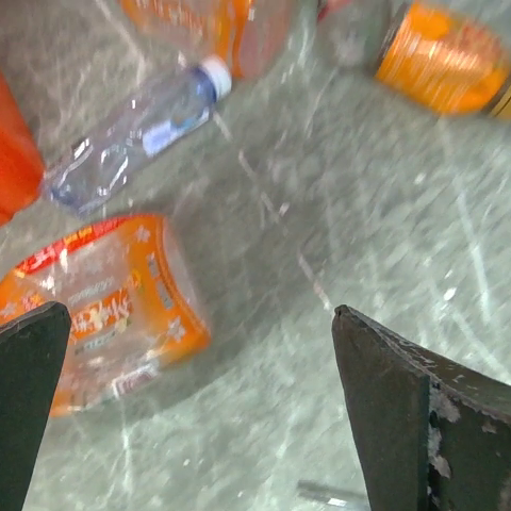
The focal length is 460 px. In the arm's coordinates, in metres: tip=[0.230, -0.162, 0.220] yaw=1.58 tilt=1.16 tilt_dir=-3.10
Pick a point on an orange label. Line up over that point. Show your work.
Orange label: at (446, 61)
Spot straight below the gripper: (231, 355)
Gap right in the image ≈ 0.161 m
Gap up in the image ≈ 0.207 m
Image right, in the arm's axes = (cos(yaw), sin(yaw)) = (cos(1.58), sin(1.58)) = (-0.009, 1.000)
Image up, in the arm's axes = (-sin(yaw), cos(yaw)) = (-1.000, -0.009)
Move = gap right × image right + gap up × image up = 0.161 × (-0.009, 1.000) + 0.207 × (-1.000, -0.009) = (-0.208, 0.159) m
Target = tip + move = (0.230, -0.162) + (-0.208, 0.159) = (0.022, -0.003) m
Length of the move = √((-0.208)² + 0.159²) = 0.262 m
Lined up already (within 0.02 m)? 0.262 ≥ 0.02, so no
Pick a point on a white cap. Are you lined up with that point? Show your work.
White cap: at (214, 68)
Spot straight below the gripper: (231, 355)
Gap right in the image ≈ -0.011 m
Gap up in the image ≈ 0.223 m
Image right, in the arm's axes = (cos(yaw), sin(yaw)) = (cos(1.58), sin(1.58)) = (-0.009, 1.000)
Image up, in the arm's axes = (-sin(yaw), cos(yaw)) = (-1.000, -0.009)
Move = gap right × image right + gap up × image up = -0.011 × (-0.009, 1.000) + 0.223 × (-1.000, -0.009) = (-0.223, -0.013) m
Target = tip + move = (0.230, -0.162) + (-0.223, -0.013) = (0.007, -0.175) m
Length of the move = √((-0.223)² + (-0.013)²) = 0.223 m
Lined up (within 0.02 m)? 0.223 ≥ 0.02, so no
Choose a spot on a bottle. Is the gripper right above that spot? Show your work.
Bottle: at (170, 105)
Spot straight below the gripper: (231, 355)
Gap right in the image ≈ -0.045 m
Gap up in the image ≈ 0.188 m
Image right, in the arm's axes = (cos(yaw), sin(yaw)) = (cos(1.58), sin(1.58)) = (-0.009, 1.000)
Image up, in the arm's axes = (-sin(yaw), cos(yaw)) = (-1.000, -0.009)
Move = gap right × image right + gap up × image up = -0.045 × (-0.009, 1.000) + 0.188 × (-1.000, -0.009) = (-0.188, -0.047) m
Target = tip + move = (0.230, -0.162) + (-0.188, -0.047) = (0.042, -0.209) m
Length of the move = √((-0.188)² + (-0.047)²) = 0.194 m
Lined up (within 0.02 m)? 0.194 ≥ 0.02, so no
